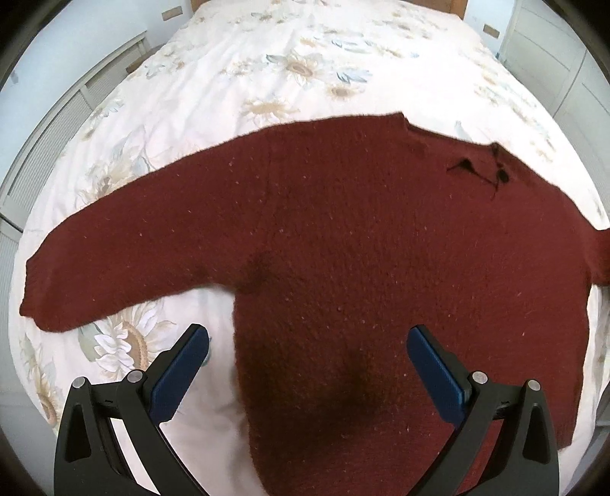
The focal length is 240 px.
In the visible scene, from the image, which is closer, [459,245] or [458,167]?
[459,245]

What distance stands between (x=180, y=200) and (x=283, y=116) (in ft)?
0.53

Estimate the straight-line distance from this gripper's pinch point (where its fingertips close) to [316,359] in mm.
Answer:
48

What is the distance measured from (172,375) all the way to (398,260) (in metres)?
0.17

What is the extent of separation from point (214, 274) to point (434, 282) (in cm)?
18.3

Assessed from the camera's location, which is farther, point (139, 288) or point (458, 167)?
point (458, 167)

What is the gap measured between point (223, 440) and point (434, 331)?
19.2 centimetres

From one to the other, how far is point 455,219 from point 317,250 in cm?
14.5

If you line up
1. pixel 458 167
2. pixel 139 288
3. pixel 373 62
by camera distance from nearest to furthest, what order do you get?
1. pixel 139 288
2. pixel 458 167
3. pixel 373 62

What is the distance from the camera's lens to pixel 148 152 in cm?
24.3

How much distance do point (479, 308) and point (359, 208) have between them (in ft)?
0.48

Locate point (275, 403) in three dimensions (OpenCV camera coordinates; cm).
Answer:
(-2.1, 10.7, 14.6)

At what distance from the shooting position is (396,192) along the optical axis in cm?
20.5

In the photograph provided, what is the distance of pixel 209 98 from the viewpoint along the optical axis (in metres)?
0.29

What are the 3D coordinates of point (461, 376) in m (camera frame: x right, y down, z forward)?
(0.058, 0.044, 0.063)

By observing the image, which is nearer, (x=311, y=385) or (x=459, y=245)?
(x=311, y=385)

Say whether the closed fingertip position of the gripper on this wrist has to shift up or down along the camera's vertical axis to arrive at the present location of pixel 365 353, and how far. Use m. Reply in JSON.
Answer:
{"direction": "down", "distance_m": 0.036}

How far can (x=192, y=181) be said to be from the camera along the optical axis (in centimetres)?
20.9

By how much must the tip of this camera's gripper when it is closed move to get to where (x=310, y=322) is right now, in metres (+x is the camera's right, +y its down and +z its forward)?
(0.004, 0.013, 0.035)

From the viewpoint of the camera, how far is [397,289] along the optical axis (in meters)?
0.17

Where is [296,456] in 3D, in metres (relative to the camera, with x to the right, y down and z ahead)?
(-0.006, 0.151, 0.129)

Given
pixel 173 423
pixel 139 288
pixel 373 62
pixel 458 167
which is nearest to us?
pixel 173 423

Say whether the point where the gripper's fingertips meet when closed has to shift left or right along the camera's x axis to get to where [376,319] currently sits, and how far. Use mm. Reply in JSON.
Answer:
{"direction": "right", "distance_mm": 54}

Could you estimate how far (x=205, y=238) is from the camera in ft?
0.61

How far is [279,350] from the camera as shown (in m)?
0.16

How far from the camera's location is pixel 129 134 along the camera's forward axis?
270 millimetres

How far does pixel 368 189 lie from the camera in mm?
206
